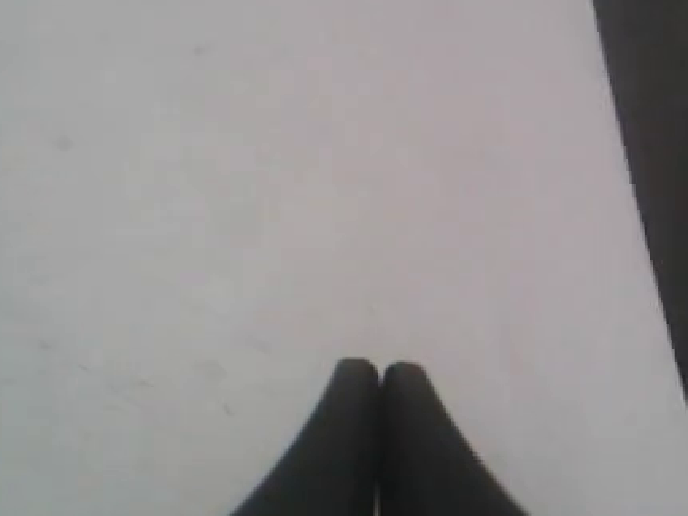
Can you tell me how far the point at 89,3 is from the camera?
0.199m

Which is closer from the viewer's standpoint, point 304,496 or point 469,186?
point 304,496

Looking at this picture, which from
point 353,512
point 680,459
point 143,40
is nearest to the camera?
point 353,512

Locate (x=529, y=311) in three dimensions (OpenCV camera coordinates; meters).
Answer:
(0.065, 0.019, 0.271)

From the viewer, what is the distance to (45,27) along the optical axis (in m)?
0.197

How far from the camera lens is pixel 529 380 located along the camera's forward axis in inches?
10.88

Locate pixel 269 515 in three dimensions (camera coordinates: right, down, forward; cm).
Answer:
(-0.7, 2.5, 7.7)

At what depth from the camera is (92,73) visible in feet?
0.669

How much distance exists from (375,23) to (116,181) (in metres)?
0.087

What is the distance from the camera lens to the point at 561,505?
0.290 m

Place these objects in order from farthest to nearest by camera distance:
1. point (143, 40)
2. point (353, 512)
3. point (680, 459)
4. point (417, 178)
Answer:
point (680, 459), point (417, 178), point (143, 40), point (353, 512)

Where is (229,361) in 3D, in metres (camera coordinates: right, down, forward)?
(-0.033, 0.030, 0.233)

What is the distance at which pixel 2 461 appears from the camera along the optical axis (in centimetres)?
21.6

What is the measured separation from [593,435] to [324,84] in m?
0.166

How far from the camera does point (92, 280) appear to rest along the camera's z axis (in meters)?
0.215

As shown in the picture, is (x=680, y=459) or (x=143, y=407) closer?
(x=143, y=407)

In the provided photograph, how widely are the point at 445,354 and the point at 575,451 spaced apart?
70mm

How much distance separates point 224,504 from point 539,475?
0.114 m

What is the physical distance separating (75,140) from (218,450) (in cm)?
9.8

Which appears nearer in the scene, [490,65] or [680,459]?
[490,65]

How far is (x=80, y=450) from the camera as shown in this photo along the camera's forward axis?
0.223m

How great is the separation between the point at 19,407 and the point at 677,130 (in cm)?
106.9

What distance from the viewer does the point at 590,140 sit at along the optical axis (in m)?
0.268
